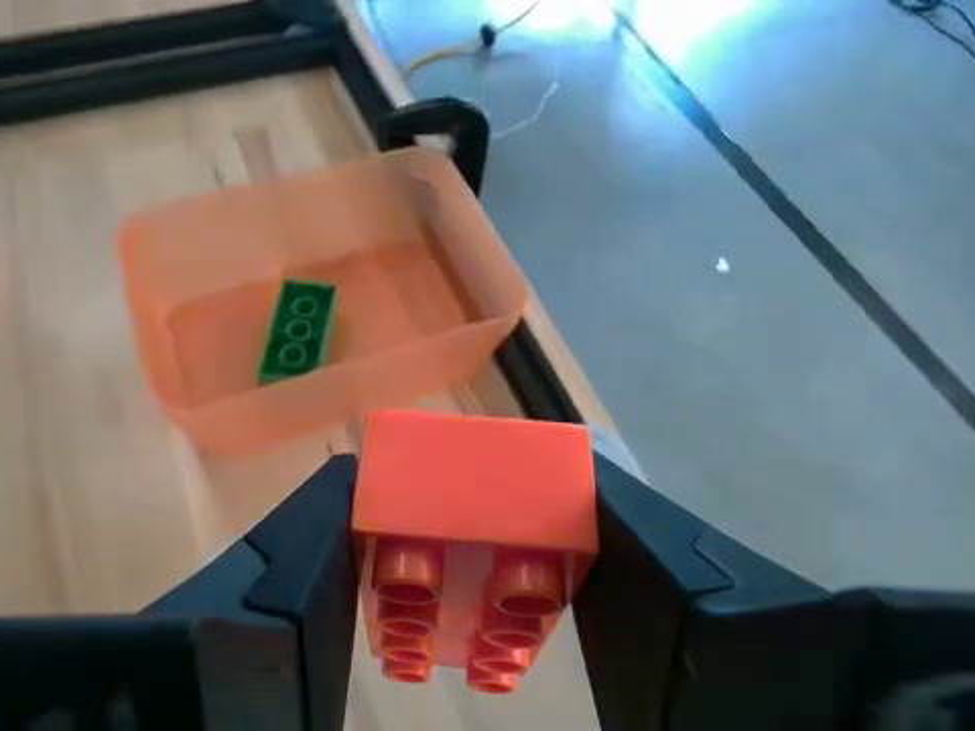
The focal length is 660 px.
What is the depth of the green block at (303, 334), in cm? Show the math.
Physical size ≈ 3.5 cm
Edges: (266, 326), (330, 340)
Apparent size = sqrt((330 - 266)^2 + (340 - 326)^2) = 66 px
Distance = focal length * physical size / apparent size = 660 * 3.5 / 66 = 35.0 cm
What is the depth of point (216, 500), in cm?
32.7
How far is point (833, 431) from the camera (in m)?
1.37
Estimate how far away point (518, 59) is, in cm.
199.1
